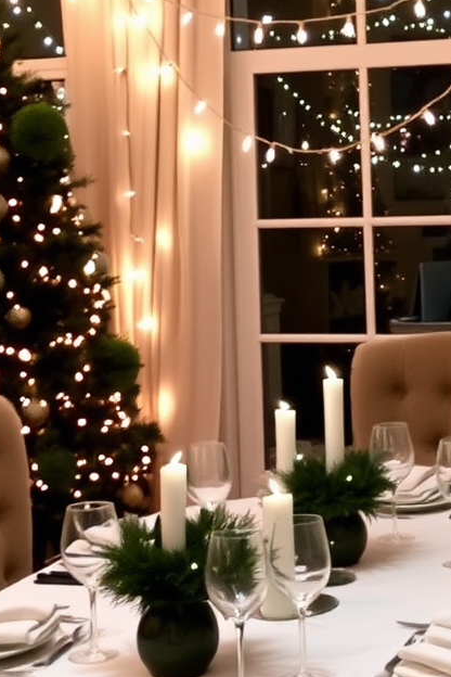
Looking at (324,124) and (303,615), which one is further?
(324,124)

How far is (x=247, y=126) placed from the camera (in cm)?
532

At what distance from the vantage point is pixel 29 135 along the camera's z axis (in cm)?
496

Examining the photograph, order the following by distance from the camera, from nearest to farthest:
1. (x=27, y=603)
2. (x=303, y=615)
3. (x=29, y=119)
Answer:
(x=303, y=615), (x=27, y=603), (x=29, y=119)

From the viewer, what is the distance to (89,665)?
2.22 metres

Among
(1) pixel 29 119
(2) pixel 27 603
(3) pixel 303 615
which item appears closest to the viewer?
(3) pixel 303 615

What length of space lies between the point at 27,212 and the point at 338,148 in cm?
111

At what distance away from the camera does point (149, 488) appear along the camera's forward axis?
17.0 ft

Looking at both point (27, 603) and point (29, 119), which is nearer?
point (27, 603)

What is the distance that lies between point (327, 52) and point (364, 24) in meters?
0.16

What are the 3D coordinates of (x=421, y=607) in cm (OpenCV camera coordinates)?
(32, 43, 244)

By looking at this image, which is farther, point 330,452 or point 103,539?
point 330,452

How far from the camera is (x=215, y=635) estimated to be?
2126 mm

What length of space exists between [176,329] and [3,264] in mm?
662

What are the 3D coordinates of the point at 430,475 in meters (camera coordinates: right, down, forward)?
(0.46, 0.30, 3.33)

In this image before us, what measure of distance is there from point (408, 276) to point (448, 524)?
2.23 meters

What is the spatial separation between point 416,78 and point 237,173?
2.40 feet

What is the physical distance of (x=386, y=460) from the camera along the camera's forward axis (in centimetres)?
277

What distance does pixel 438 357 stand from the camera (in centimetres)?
389

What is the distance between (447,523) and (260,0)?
9.09ft

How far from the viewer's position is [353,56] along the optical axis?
16.9 ft

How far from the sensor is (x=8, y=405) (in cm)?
334

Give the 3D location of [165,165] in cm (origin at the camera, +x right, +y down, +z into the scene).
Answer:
(-21, -61, 526)
